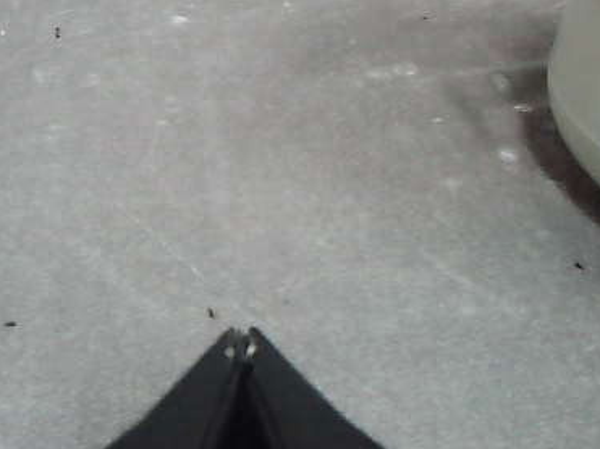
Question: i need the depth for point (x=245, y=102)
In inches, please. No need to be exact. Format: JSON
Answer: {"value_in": 15}

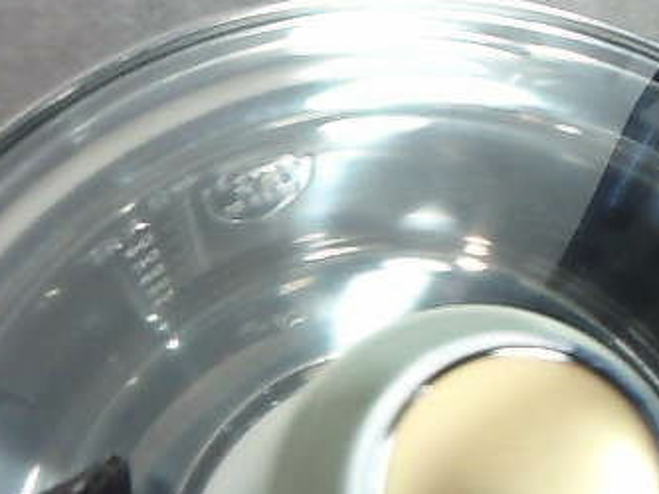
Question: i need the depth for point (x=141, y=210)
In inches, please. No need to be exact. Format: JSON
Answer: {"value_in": 8}

